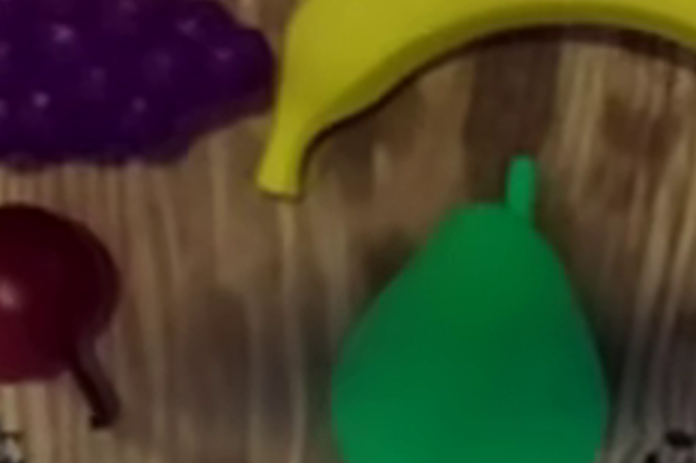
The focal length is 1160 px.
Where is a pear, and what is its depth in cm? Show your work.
Pixel: (464, 392)
Edges: (333, 411), (586, 320)
Apparent span = √((586 − 333)² + (411 − 320)²) = 269 px
Actual span ≈ 6.9 cm
Distance from the camera = focal length × actual span ÷ apparent span = 1160 × 6.9 ÷ 269 = 29.8 cm
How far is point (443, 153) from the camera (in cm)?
32.8
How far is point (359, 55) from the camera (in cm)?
29.5
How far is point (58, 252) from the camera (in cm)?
31.5
